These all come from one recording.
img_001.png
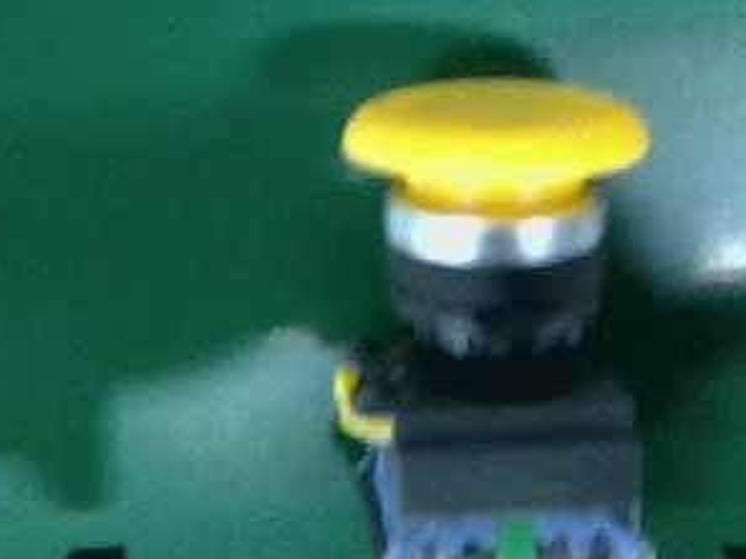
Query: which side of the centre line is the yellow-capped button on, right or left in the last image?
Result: right
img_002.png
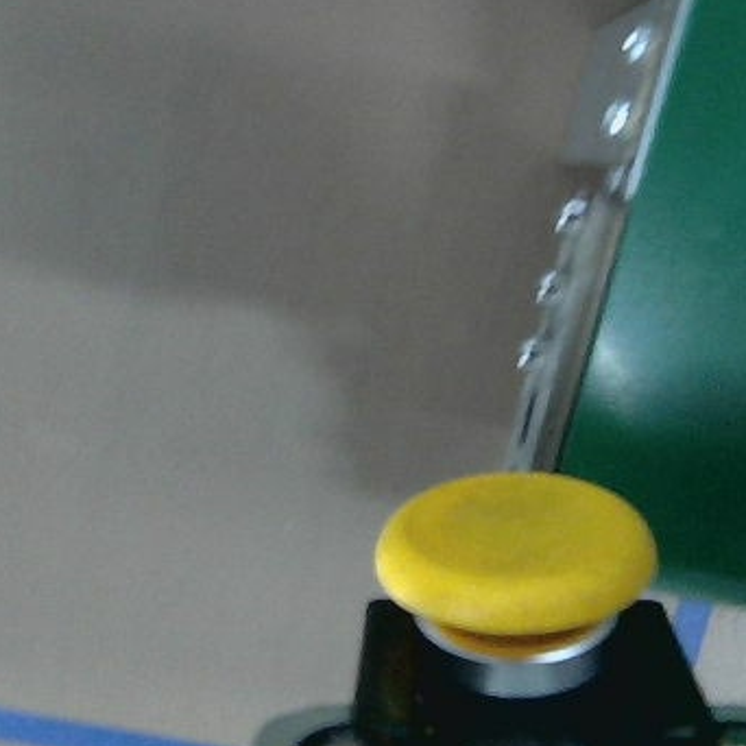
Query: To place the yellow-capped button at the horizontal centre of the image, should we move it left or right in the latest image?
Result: left
